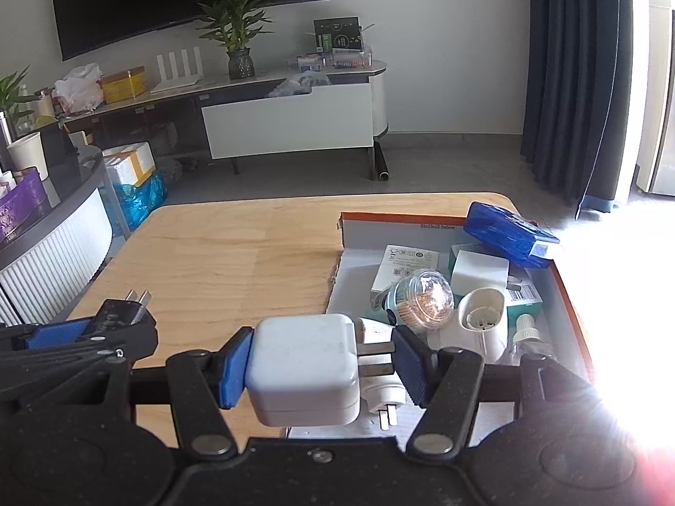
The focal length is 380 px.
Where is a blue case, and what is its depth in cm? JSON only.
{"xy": [510, 232], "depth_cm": 30.5}
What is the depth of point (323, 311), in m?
0.358
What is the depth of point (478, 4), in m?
1.263
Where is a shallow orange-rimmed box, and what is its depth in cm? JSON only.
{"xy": [356, 266], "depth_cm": 40.6}
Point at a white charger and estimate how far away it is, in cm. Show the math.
Pixel: (302, 367)
Edge pixels: (246, 373), (358, 368)
Size in the image = sqrt((358 - 246)^2 + (373 - 368)^2) = 112 px
True size: about 3.3 cm
Depth = focal length * true size / size in the image = 380 * 3.3 / 112 = 11.2 cm
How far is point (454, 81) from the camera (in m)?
1.475
